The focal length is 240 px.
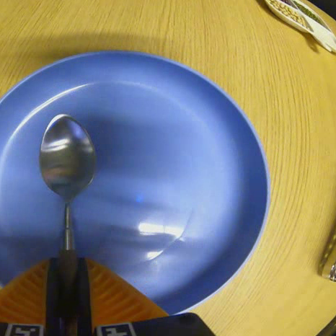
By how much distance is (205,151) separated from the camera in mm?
170

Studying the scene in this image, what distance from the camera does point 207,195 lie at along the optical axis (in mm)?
165

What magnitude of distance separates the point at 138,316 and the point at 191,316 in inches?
0.88

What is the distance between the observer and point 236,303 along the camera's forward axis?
0.169 meters

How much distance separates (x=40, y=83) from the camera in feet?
0.447

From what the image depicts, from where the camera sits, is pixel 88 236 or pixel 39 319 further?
pixel 88 236

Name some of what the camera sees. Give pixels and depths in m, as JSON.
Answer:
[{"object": "large blue plate", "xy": [180, 140], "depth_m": 0.168}, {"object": "metal spoon", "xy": [67, 156], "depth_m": 0.144}]

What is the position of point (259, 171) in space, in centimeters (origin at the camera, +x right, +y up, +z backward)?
(6.4, -0.2, -15.5)

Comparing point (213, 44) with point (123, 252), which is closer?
point (123, 252)

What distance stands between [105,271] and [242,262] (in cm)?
8.9

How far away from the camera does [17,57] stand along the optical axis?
169mm

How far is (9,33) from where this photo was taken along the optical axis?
0.568 ft

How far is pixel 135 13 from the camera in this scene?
0.201 meters

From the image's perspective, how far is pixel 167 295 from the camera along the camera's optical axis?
0.462 feet

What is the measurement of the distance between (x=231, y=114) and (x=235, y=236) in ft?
0.306

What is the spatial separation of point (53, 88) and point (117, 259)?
0.146 meters

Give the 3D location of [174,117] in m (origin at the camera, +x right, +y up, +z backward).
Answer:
(0.007, 0.041, -0.169)

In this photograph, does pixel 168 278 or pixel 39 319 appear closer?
pixel 39 319
